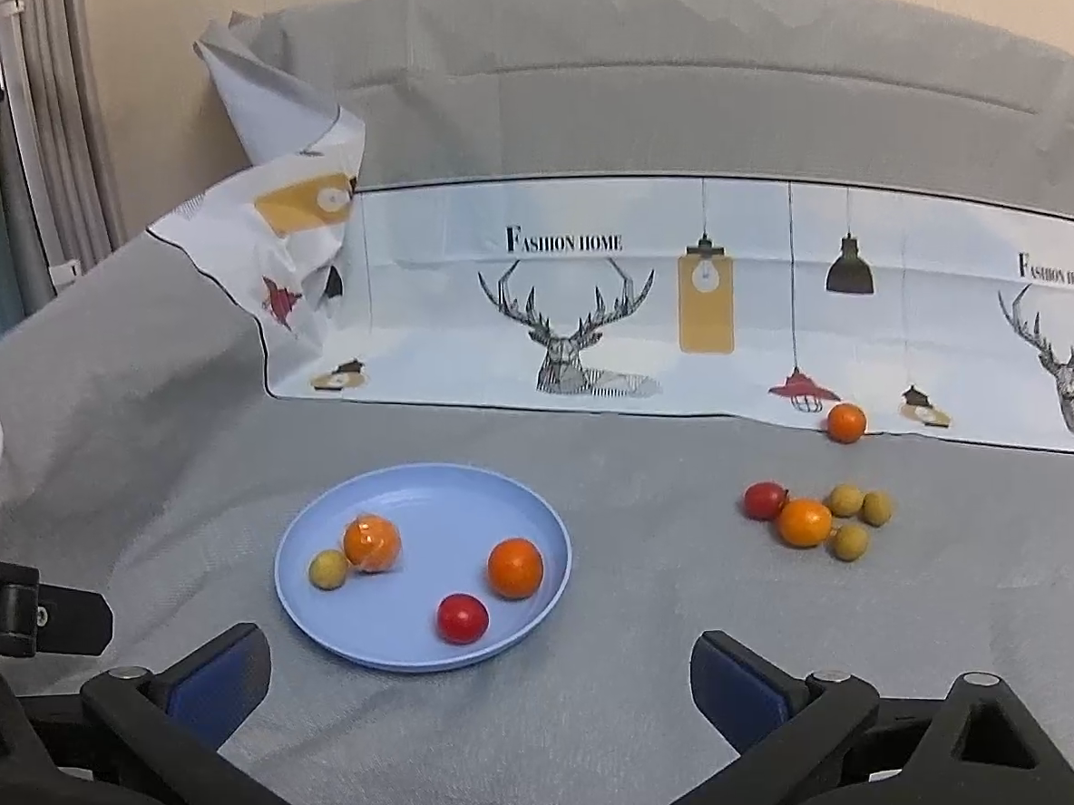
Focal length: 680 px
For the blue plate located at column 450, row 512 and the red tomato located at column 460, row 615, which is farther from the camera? The blue plate
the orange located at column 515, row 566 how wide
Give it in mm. 36 mm
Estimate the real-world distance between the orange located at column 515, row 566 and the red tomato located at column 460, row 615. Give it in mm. 49 mm
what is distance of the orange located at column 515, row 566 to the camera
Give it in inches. 16.7 in
